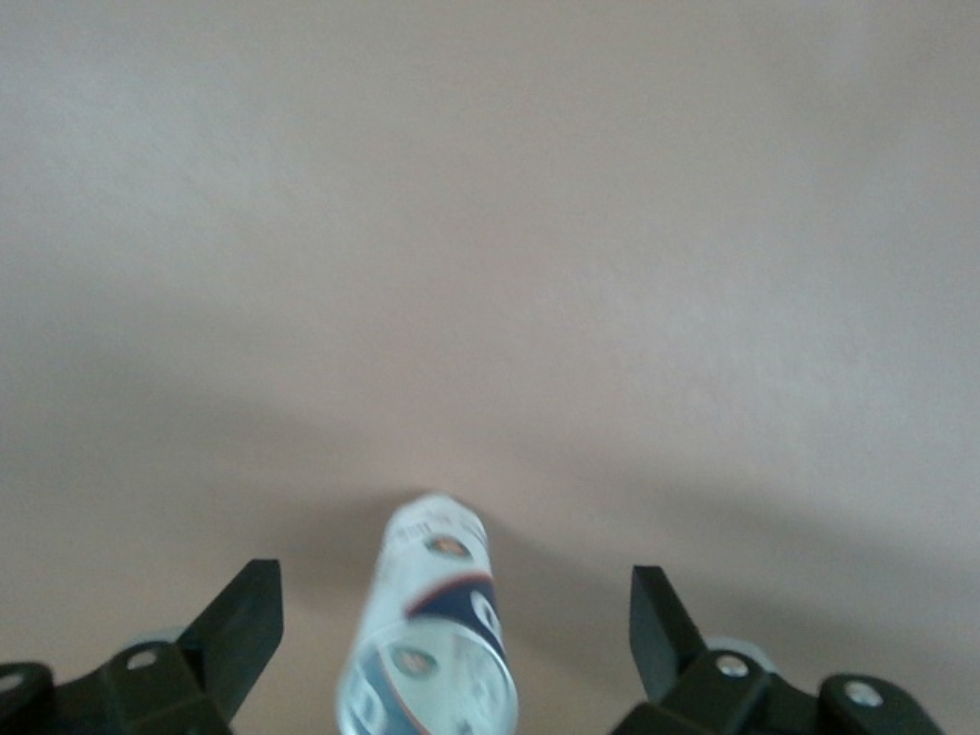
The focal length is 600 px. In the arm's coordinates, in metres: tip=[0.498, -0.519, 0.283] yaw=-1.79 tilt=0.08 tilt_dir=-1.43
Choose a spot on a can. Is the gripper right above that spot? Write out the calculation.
Can: at (403, 657)
Going straight down, the gripper lands at: (452, 434)
Offset right in the image ≈ -0.023 m
Offset up in the image ≈ -0.066 m
Image right, in the arm's axes = (cos(yaw), sin(yaw)) = (cos(-1.79), sin(-1.79)) = (-0.217, -0.976)
Image up, in the arm's axes = (-sin(yaw), cos(yaw)) = (0.976, -0.217)
Move = offset right × image right + offset up × image up = -0.023 × (-0.217, -0.976) + (-0.066) × (0.976, -0.217) = (-0.059, 0.037) m
New position = tip + move = (0.498, -0.519) + (-0.059, 0.037) = (0.439, -0.482) m
Length of the move = √((-0.059)² + 0.037²) = 0.070 m
Lined up (within 0.02 m)? 0.070 ≥ 0.02, so no
